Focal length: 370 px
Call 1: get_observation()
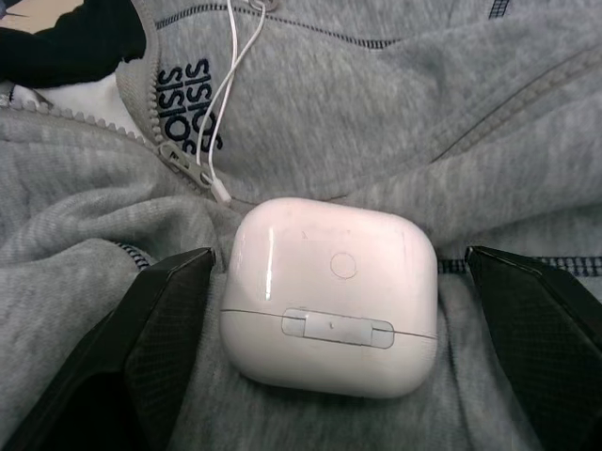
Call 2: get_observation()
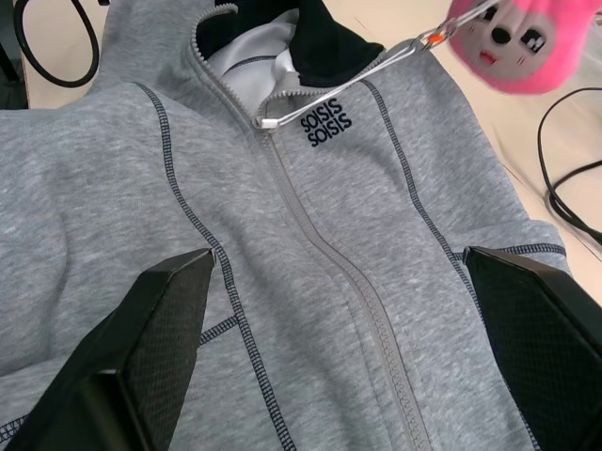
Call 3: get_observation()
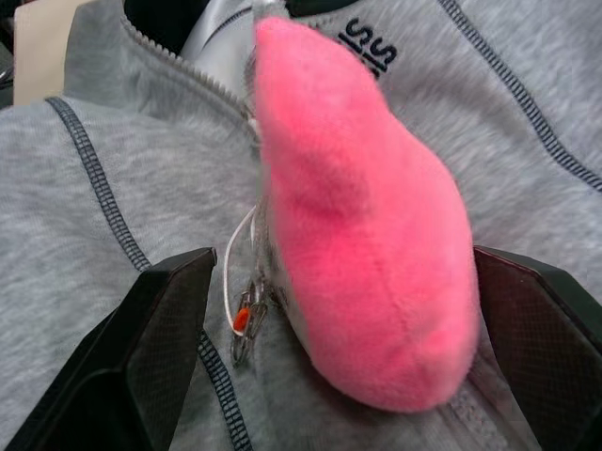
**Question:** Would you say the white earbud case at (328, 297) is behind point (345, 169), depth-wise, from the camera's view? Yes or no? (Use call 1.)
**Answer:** no

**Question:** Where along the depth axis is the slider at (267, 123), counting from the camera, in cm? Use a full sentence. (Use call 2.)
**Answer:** Along the camera's viewing axis, the slider at (267, 123) is 27.5 cm out.

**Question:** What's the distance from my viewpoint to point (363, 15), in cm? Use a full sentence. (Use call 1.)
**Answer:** The camera sees point (363, 15) at a depth of 13.8 cm.

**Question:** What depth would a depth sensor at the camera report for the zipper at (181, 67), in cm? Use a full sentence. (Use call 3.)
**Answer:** In camera coordinates, the zipper at (181, 67) has a depth of 17.0 cm.

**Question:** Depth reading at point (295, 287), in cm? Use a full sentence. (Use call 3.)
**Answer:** Point (295, 287) appears at a camera distance of 7.7 cm.

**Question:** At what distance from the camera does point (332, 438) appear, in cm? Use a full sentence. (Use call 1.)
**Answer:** The camera is separated from point (332, 438) by 8.0 cm.

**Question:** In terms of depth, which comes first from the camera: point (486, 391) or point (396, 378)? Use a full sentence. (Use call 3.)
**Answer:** Comparing how far point (486, 391) and point (396, 378) are from the camera, the nearer is point (396, 378).

